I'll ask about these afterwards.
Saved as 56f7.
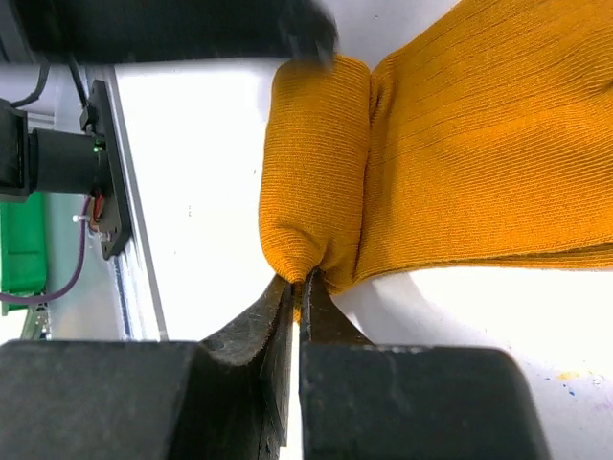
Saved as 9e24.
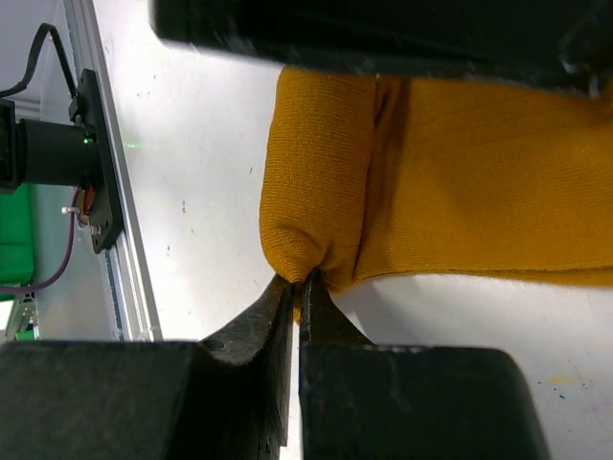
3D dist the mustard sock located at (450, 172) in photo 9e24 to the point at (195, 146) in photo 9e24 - 18.5 centimeters
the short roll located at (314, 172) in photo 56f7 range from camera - 12.9 centimeters
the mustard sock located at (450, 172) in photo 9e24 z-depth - 12.2 centimeters
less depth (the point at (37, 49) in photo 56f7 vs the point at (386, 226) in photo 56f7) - the point at (37, 49) in photo 56f7
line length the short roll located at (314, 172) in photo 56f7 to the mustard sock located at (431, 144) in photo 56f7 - 4.0 centimeters
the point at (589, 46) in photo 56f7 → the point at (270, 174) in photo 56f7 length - 9.8 centimeters
